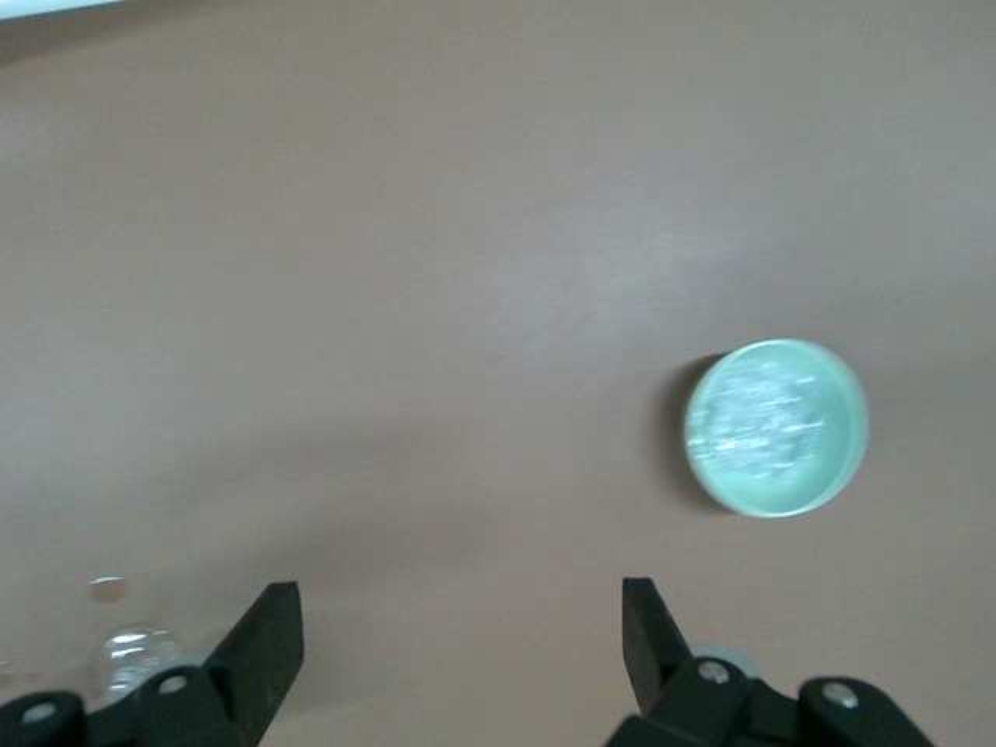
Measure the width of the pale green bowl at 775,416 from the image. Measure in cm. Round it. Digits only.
14

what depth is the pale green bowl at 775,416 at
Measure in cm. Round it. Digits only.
48

